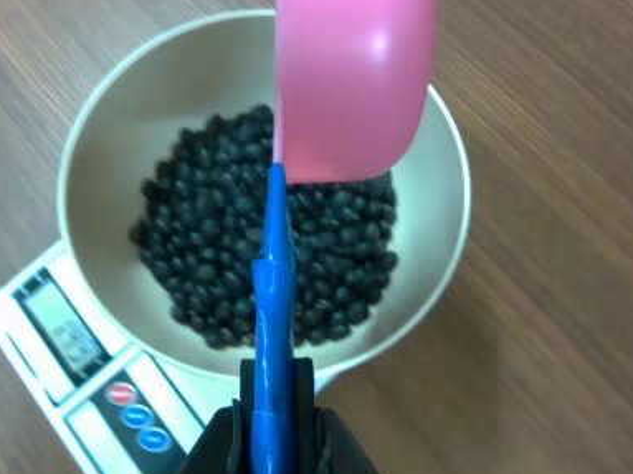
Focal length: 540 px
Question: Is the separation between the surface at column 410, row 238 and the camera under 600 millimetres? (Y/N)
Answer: Y.

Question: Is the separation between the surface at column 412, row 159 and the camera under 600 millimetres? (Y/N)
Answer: Y.

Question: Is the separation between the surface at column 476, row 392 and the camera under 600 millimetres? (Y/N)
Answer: Y.

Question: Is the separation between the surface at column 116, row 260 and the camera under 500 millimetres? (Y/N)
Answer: Y.

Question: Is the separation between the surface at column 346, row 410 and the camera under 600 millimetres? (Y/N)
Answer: Y.

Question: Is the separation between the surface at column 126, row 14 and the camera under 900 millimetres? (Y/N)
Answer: Y.

